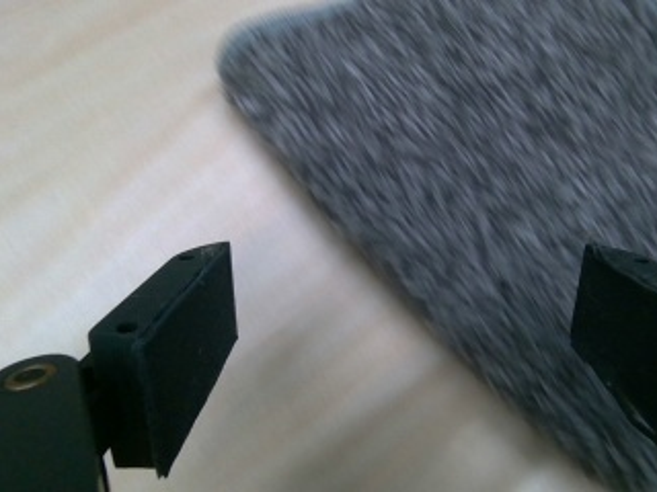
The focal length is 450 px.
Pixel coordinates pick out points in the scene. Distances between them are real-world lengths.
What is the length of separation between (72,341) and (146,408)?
7.3cm

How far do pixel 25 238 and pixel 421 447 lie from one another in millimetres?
126

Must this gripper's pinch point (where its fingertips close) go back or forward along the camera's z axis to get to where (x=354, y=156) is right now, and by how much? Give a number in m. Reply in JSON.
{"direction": "forward", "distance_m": 0.027}

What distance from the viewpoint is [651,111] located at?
0.142 m

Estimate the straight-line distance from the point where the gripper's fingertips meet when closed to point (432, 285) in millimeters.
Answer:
17

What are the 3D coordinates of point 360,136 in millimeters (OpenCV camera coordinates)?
(10, -35, 142)

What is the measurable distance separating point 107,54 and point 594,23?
174 millimetres

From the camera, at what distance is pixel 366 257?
0.131 meters

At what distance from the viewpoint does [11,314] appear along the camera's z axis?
0.128 meters

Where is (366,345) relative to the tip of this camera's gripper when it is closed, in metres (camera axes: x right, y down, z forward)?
(-0.008, 0.020, 0.011)

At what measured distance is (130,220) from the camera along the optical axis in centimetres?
13.7

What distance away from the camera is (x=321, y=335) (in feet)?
0.408

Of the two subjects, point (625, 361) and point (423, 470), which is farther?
point (423, 470)

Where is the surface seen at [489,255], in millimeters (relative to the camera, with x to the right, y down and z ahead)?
(47, 3, 125)

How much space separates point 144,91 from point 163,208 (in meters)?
0.045

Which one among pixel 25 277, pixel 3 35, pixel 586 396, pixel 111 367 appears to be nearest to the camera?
pixel 111 367

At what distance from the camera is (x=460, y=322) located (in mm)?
121

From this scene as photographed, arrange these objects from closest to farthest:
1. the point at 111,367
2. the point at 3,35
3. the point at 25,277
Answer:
the point at 111,367, the point at 25,277, the point at 3,35

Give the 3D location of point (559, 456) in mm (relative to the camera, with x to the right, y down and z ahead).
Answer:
(61, 56, 112)

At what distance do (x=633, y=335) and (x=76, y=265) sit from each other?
0.139 meters

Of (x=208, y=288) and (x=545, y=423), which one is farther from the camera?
(x=545, y=423)

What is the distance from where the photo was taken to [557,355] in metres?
0.115

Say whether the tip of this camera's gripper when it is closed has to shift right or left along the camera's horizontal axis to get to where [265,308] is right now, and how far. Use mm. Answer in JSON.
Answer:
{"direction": "left", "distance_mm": 36}

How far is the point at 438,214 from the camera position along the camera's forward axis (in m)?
0.131

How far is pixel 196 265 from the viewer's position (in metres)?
0.086

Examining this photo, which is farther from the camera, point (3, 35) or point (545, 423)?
point (3, 35)

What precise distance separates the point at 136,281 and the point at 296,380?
54mm
